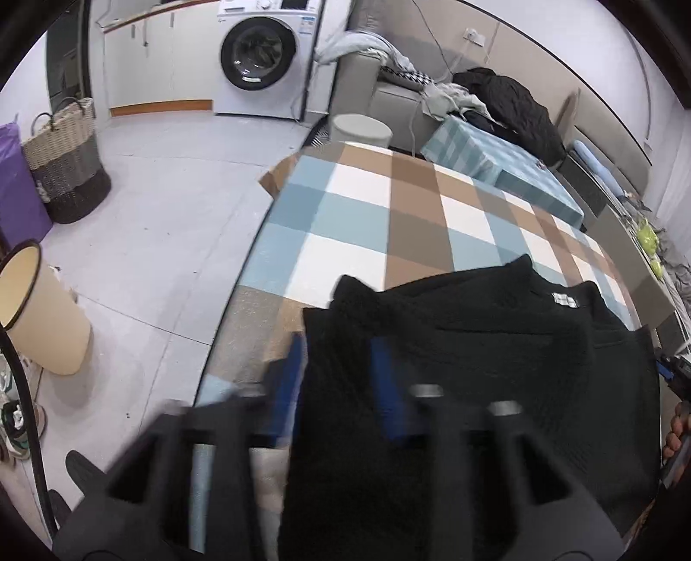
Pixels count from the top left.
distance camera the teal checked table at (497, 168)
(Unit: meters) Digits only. 0.728
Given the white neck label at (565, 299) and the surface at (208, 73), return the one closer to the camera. white neck label at (565, 299)
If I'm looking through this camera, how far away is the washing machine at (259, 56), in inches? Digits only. 45.8
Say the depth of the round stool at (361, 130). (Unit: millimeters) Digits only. 1073
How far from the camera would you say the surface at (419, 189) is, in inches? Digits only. 11.4
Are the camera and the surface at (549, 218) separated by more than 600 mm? no
